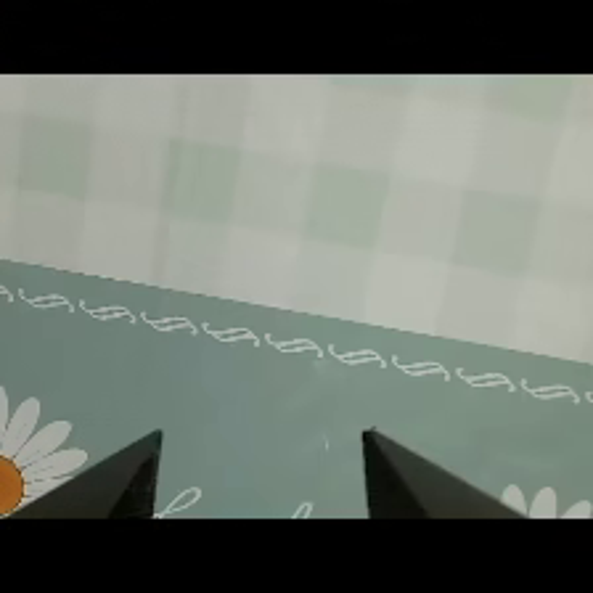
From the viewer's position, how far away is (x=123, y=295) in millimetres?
339

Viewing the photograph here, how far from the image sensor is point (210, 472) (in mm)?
351

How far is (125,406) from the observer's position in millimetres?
349

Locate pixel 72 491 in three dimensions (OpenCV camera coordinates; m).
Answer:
(-0.044, 0.038, 0.144)

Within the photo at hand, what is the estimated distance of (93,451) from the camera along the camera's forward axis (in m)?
0.353

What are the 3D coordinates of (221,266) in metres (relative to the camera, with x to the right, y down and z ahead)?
(-0.020, -0.035, 0.334)

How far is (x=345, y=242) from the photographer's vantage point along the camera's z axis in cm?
32.8

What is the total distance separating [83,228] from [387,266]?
16.8 centimetres

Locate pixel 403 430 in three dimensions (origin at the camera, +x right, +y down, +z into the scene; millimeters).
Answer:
(82, 56, 340)

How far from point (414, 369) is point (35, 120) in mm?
246

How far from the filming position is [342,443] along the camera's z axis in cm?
34.4

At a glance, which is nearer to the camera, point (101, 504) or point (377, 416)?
point (101, 504)

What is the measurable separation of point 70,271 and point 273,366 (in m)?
0.126

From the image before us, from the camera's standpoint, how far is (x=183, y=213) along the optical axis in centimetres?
33.1

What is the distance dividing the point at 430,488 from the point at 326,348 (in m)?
0.191

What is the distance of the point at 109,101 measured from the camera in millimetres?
325

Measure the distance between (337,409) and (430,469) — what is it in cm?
18.1

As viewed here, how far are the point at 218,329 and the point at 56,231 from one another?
10.4cm

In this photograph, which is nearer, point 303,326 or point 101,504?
point 101,504

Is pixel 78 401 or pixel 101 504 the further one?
pixel 78 401

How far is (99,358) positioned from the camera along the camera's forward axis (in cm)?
34.6
